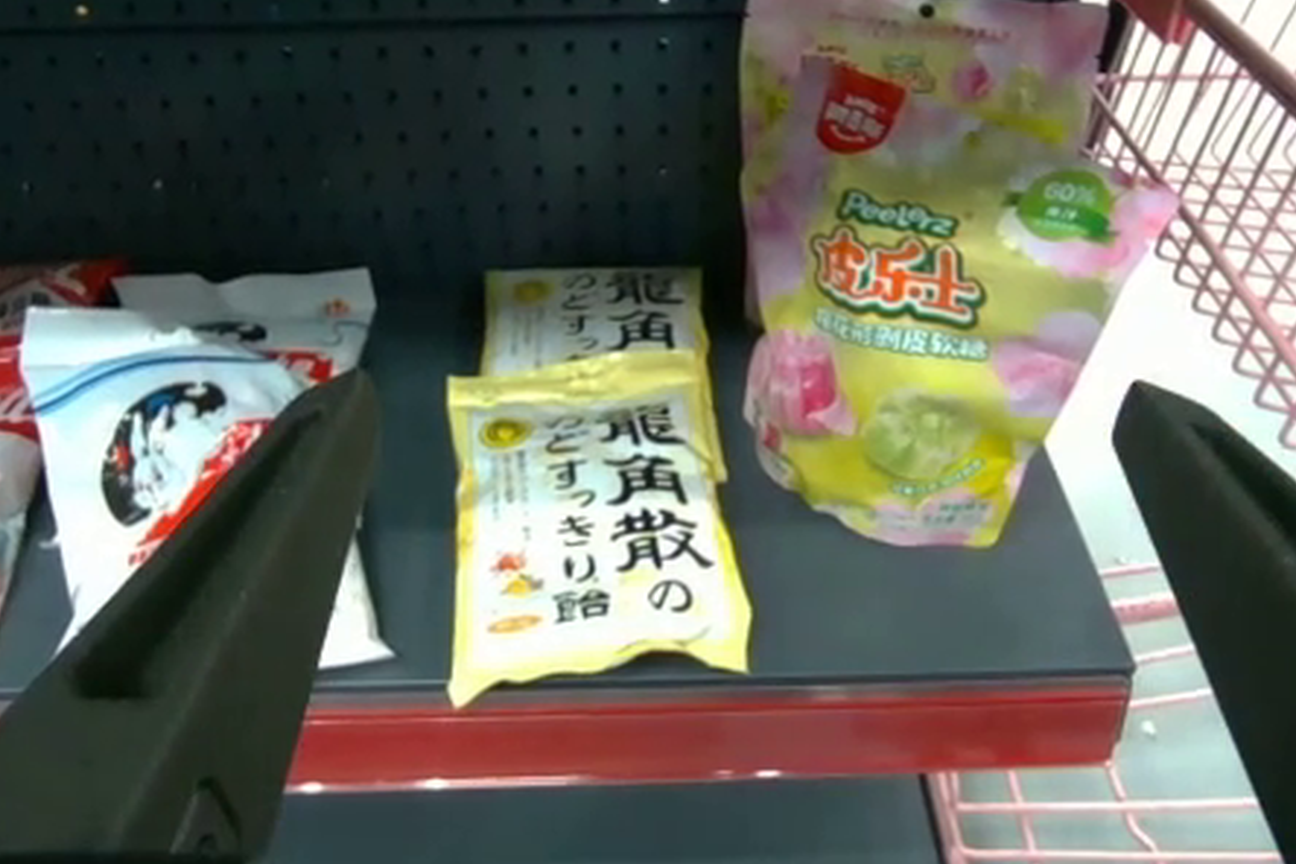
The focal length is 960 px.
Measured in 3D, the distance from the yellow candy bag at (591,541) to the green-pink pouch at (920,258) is 180 mm.
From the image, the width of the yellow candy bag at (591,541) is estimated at 116 mm.
